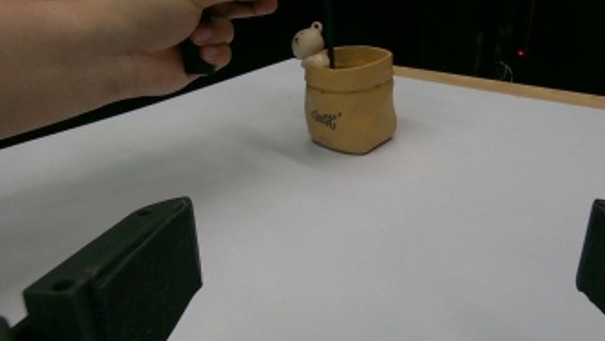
Quick check: width of the tan sack-shaped pot? I need it in centimeters. 7.5
Please tell me the depth of the tan sack-shaped pot as seen from the camera. I need it in centimeters. 31.8
